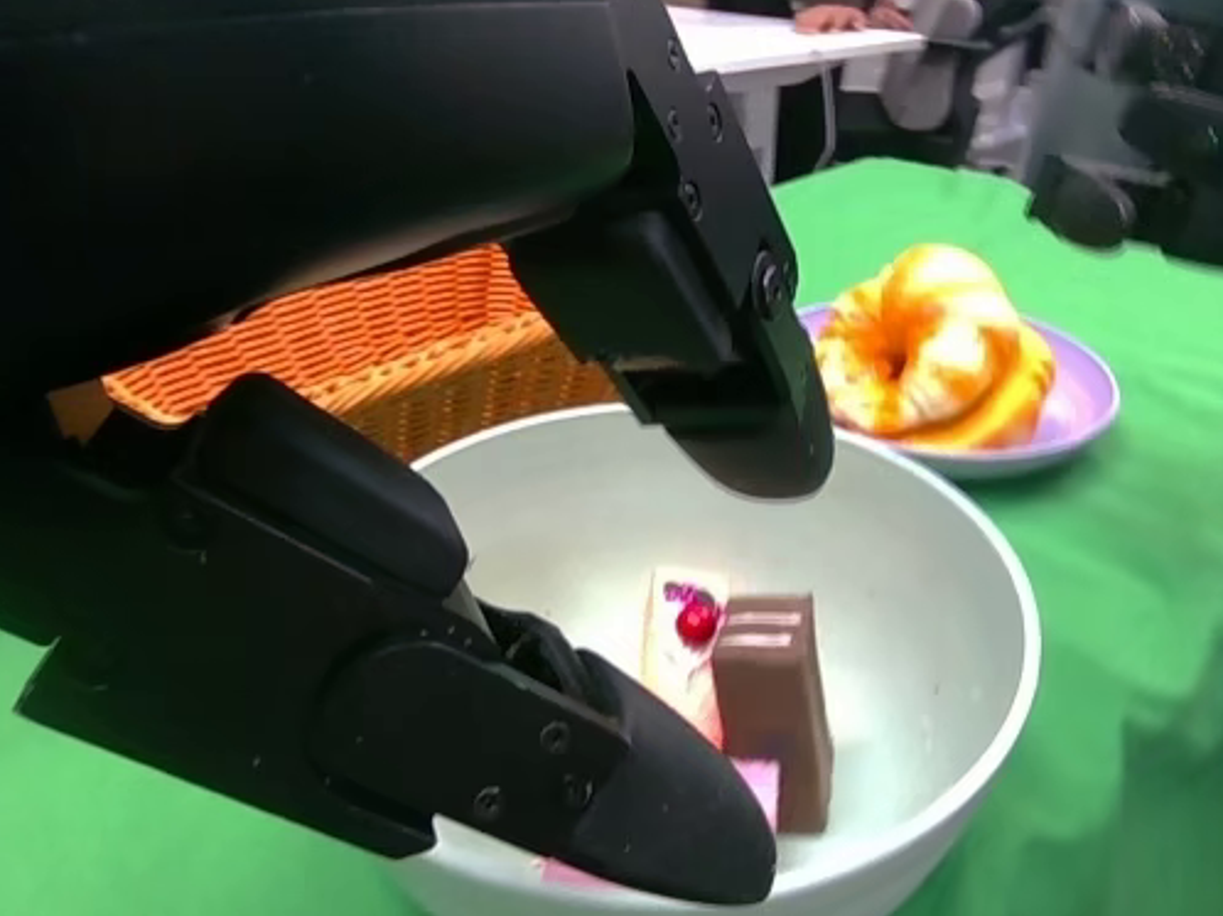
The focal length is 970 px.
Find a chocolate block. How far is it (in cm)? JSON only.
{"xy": [767, 654], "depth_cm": 26.3}
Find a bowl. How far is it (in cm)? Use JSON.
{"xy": [570, 502], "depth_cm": 35.2}
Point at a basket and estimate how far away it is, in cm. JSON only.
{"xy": [423, 354], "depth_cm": 40.8}
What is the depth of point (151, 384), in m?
0.477
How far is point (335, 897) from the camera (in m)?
0.282
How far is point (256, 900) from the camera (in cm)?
28.1
